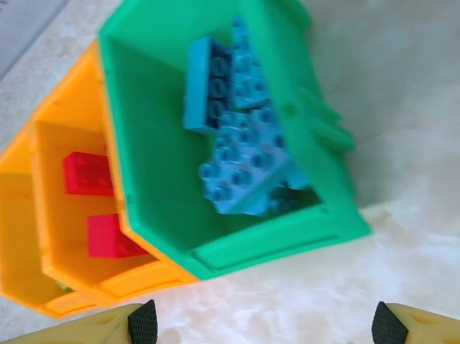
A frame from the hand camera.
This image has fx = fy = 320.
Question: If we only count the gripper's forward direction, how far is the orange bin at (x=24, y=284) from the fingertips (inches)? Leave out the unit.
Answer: 7.6

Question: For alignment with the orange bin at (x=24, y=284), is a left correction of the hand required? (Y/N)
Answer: Y.

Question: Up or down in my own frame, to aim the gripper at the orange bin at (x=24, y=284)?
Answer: down

